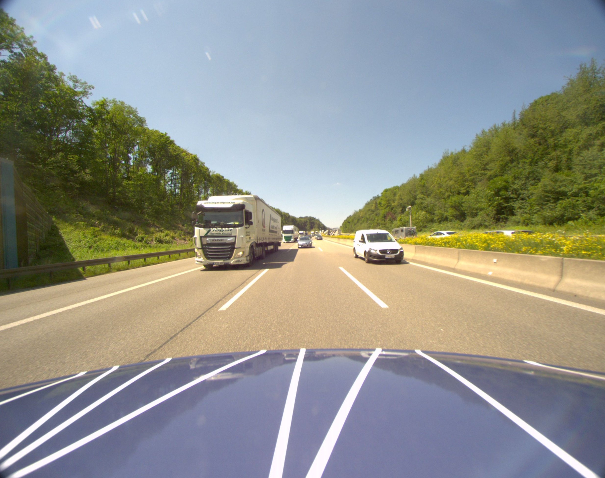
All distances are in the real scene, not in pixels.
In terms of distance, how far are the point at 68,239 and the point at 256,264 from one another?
19206 mm

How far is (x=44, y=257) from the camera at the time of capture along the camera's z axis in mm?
14710

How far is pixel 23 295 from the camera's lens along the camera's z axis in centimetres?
739

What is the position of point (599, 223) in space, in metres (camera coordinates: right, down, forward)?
(30.34, -1.60, 22.74)

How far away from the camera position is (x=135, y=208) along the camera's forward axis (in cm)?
4410

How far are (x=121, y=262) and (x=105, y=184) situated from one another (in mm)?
44164

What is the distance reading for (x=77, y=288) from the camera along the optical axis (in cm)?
840

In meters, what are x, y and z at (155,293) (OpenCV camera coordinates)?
(-4.61, 1.71, 7.05)

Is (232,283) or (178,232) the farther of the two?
(178,232)

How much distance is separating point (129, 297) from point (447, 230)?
59.6m

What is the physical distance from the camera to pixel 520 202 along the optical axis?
35375 millimetres

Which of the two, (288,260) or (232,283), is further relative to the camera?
(288,260)

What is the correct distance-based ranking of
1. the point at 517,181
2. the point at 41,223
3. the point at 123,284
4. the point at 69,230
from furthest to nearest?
the point at 517,181
the point at 69,230
the point at 41,223
the point at 123,284

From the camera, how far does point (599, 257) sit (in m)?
5.14

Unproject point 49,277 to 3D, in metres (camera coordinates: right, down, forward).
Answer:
(-10.67, 1.63, 9.48)

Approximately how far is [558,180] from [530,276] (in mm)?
35849

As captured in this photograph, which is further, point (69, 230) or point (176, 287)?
point (69, 230)

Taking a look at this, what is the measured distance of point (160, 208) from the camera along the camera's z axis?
48.4 meters

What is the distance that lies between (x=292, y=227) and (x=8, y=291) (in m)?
43.9

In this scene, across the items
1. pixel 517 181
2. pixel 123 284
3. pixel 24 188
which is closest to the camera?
pixel 123 284

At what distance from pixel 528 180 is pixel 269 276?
48027 mm

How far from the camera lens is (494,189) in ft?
127

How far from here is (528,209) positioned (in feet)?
108
